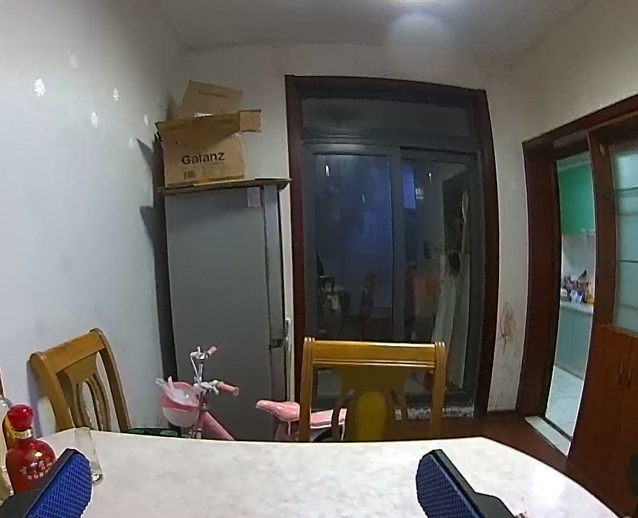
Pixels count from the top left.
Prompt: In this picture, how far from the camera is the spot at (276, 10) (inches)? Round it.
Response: Around 88 in.

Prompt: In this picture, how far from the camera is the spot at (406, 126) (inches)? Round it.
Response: Around 114 in.

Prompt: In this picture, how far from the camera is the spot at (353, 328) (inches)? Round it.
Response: Around 114 in.

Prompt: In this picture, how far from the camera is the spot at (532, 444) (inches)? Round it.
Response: Around 89 in.

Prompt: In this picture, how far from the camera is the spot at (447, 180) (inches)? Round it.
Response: Around 116 in.

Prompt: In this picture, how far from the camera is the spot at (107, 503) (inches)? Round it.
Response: Around 21 in.

